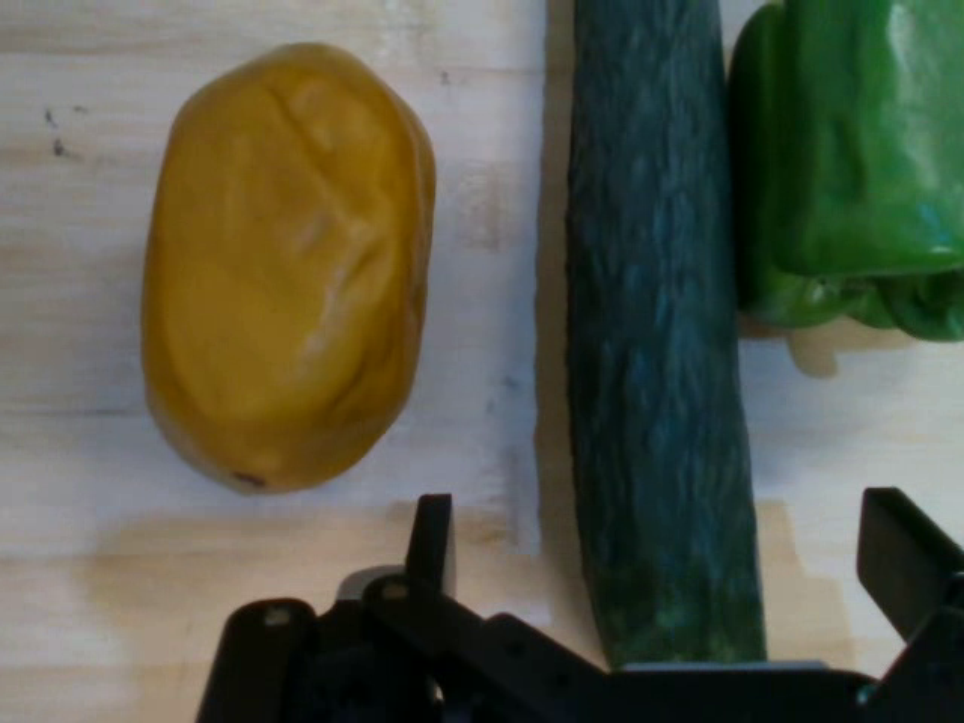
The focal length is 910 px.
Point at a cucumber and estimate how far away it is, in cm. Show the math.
Pixel: (657, 422)
Endpoints: (567, 337), (736, 325)
Size in the image = √((736 - 567)² + (337 - 325)²) = 169 px
True size ≈ 3.6 cm
Depth = focal length · true size / size in the image = 910 · 3.6 / 169 = 19.4 cm
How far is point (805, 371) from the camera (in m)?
0.231
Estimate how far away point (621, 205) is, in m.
0.197
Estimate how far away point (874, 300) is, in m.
0.211
